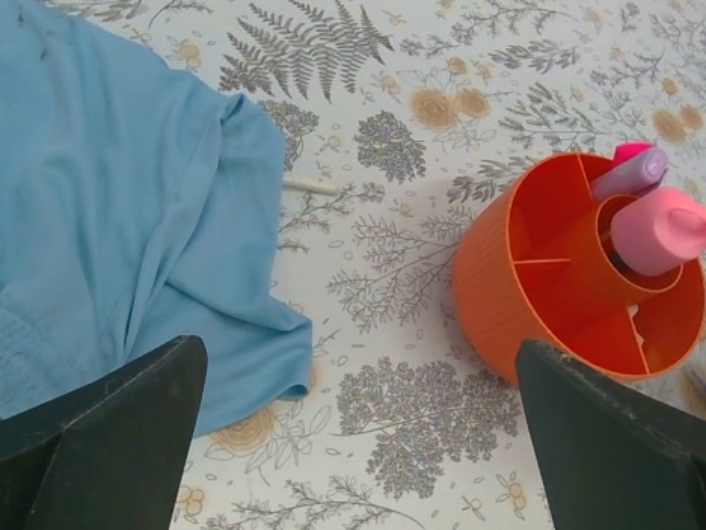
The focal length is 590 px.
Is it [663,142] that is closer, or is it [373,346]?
[373,346]

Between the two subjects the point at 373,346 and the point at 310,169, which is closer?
the point at 373,346

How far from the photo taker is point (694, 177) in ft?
1.838

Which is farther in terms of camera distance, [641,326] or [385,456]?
[641,326]

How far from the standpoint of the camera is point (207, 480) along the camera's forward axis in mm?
328

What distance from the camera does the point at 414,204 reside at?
1.455 ft

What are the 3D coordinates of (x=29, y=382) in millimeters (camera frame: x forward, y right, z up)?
(283, -155, -56)

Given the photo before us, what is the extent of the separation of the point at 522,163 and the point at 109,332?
346 millimetres

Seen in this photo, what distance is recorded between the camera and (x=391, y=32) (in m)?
0.503

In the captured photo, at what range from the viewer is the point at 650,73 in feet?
1.968

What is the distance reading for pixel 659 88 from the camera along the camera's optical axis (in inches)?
23.45

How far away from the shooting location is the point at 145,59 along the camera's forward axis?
389 millimetres

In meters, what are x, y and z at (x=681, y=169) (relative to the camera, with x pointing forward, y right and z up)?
(0.559, 0.315, 0.091)

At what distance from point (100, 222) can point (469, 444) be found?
0.268 m

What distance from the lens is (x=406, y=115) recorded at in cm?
47.4

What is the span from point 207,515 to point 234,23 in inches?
13.66

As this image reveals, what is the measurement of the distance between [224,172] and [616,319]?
0.259 m

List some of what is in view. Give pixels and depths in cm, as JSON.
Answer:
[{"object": "pink bottle", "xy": [661, 230], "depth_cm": 29.8}, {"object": "orange bowl", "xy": [498, 290], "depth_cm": 34.2}, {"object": "blue cloth", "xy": [46, 184], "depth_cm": 32.9}, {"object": "lilac stick", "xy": [629, 174], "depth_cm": 34.1}]
